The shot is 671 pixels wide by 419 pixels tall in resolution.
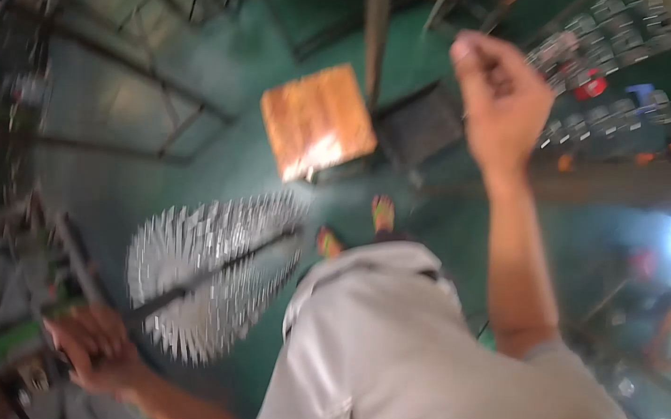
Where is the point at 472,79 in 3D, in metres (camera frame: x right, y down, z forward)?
(0.108, -0.110, 0.202)

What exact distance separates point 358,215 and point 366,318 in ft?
3.803

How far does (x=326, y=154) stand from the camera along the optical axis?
2.857ft

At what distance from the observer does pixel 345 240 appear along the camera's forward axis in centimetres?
147.4

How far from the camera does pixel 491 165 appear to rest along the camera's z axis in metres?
0.227

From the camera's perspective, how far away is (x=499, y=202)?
10.07 inches

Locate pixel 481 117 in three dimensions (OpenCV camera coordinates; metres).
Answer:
(0.117, -0.078, 0.207)

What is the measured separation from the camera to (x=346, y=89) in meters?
0.851

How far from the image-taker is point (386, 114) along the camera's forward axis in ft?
3.293

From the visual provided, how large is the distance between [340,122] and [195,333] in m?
0.706

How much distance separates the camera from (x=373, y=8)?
0.397 meters

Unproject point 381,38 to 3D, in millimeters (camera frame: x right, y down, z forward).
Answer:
(79, -350, 509)

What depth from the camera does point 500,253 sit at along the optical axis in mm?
280

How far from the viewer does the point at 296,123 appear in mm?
877
